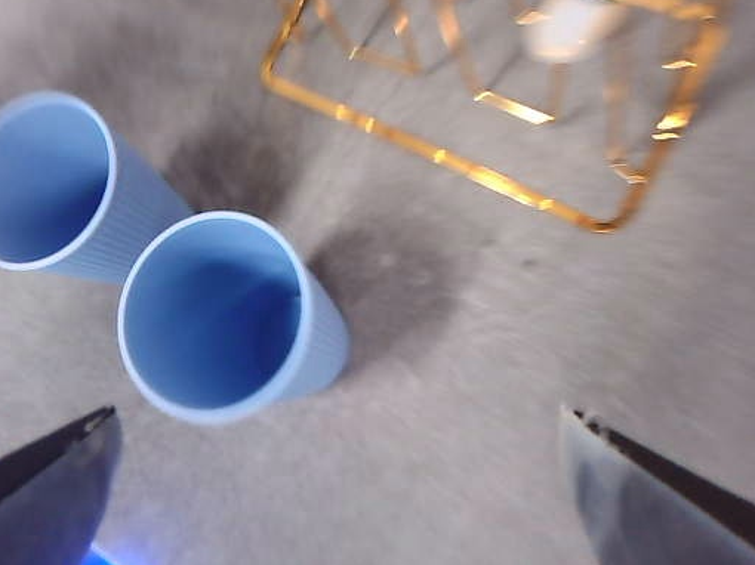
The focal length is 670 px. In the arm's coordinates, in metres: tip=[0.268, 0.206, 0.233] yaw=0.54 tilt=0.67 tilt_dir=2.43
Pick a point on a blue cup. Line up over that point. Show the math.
Blue cup: pixel (231, 332)
Where the gripper would land: (457, 468)
Error right in the picture ≈ -0.113 m
Error up in the picture ≈ 0.068 m
Picture right, in the arm's axes = (cos(yaw), sin(yaw)) = (cos(0.54), sin(0.54)) = (0.858, 0.514)
Picture up, in the arm's axes = (-sin(yaw), cos(yaw)) = (-0.514, 0.858)
Move = error right * picture right + error up * picture up = -0.113 * (0.858, 0.514) + 0.068 * (-0.514, 0.858) = (-0.132, 0.000) m
Target = tip + move = (0.268, 0.206) + (-0.132, 0.000) = (0.136, 0.206) m
Length of the move = sqrt((-0.132)^2 + 0.000^2) = 0.132 m
Lined up before the move (within 0.02 m)? 0.132 >= 0.02, so no
